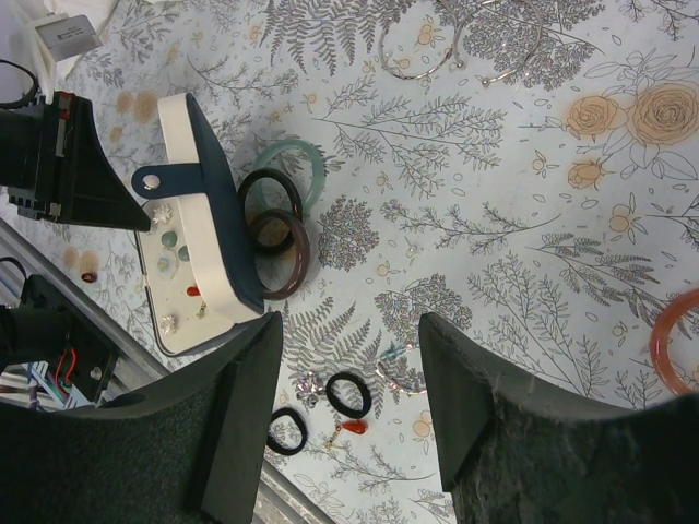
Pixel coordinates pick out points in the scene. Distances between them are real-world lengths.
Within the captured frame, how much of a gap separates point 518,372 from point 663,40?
28.6 centimetres

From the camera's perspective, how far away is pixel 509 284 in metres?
0.295

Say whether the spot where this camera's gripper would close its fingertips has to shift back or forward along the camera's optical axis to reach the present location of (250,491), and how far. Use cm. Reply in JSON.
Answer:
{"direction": "back", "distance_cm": 4.5}

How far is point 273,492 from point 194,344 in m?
0.146

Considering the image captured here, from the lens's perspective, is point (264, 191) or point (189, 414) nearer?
point (189, 414)

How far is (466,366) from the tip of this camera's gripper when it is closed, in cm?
6.0

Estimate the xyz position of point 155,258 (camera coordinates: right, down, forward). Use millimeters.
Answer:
(-188, -8, 405)

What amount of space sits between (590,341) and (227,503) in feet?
0.835

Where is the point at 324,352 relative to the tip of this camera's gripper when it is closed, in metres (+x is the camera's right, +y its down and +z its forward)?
(-0.023, 0.052, 0.207)

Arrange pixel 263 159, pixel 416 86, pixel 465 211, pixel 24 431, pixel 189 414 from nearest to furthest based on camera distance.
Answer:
pixel 24 431 → pixel 189 414 → pixel 465 211 → pixel 416 86 → pixel 263 159

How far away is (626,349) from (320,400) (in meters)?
0.224

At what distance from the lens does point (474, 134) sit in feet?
1.028

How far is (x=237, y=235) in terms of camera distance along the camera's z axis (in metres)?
0.337

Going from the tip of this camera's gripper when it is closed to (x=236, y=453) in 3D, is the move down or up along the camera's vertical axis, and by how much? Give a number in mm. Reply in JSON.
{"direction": "down", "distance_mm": 22}

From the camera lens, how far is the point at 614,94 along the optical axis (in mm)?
274

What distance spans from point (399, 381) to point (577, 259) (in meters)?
0.152

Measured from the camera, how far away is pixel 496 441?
0.235 ft

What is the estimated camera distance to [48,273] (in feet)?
1.798

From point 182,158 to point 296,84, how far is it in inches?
6.36

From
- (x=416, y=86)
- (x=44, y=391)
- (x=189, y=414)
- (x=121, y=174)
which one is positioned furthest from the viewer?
(x=44, y=391)

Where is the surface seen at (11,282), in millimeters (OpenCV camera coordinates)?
(-475, 21, 587)

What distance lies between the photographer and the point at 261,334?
4.66 inches

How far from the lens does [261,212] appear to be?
39.5cm

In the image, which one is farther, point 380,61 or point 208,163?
point 380,61

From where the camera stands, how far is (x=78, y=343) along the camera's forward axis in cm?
49.3

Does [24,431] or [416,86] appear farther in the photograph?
[416,86]

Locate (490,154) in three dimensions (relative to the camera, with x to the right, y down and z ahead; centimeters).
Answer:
(9.9, -8.1, 30.7)
